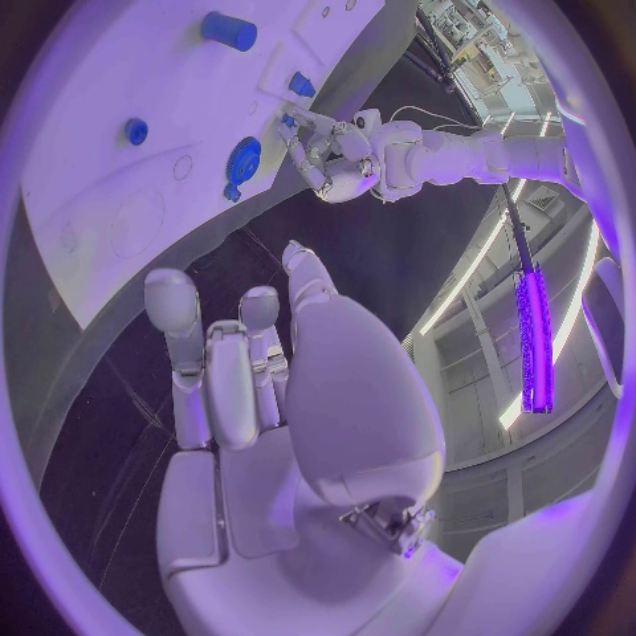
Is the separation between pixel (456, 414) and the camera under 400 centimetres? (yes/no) yes
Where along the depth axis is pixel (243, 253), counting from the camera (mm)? ~761 millimetres
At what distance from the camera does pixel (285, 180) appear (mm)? ~427 millimetres
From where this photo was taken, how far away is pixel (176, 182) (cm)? ~13.5 centimetres
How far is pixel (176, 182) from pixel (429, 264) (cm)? ~116.3 centimetres
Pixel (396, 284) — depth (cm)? ~101.7 centimetres
